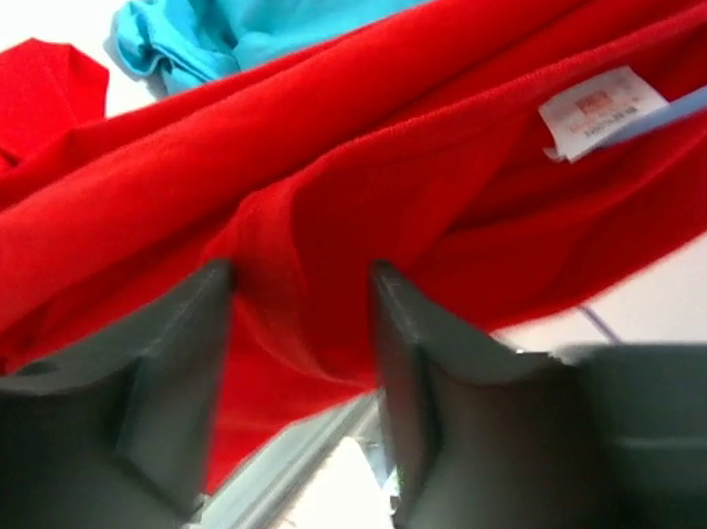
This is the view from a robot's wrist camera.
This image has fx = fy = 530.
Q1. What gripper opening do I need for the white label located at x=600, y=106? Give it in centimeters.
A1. 1.9 cm

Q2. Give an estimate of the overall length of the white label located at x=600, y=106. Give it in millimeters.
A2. 32 mm

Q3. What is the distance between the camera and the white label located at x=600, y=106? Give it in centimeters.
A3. 16.2 cm

